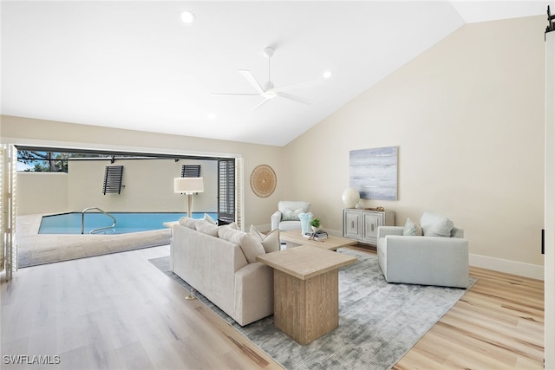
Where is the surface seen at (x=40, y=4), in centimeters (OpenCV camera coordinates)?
(-215, -163, 236)

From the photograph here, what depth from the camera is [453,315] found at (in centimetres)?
264

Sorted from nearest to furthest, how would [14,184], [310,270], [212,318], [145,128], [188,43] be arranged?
[310,270] < [212,318] < [188,43] < [14,184] < [145,128]

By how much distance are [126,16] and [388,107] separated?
4.45 m

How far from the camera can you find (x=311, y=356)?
6.58 feet

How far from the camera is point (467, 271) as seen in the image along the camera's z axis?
3203mm

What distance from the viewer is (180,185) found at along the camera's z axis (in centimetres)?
512

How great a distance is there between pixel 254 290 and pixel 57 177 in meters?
10.9

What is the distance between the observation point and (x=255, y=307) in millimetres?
2486

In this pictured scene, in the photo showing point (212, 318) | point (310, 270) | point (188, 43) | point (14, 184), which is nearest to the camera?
point (310, 270)

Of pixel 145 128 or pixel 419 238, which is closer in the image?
pixel 419 238

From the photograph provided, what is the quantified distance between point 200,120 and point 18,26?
2768 mm

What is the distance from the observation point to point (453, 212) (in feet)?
14.2

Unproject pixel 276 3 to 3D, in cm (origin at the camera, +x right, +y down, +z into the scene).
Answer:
(-1, -199, 287)

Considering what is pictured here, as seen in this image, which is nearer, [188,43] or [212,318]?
[212,318]

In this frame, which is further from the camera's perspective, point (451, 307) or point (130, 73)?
point (130, 73)

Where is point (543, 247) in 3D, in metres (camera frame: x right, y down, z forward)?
(1.92, 0.45, 1.88)

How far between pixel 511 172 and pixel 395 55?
255 centimetres

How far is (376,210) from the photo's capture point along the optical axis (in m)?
5.06

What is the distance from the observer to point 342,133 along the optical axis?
5.92m

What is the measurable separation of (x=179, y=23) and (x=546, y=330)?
414 centimetres

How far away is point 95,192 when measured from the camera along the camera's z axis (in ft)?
33.4

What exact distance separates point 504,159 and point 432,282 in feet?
7.09
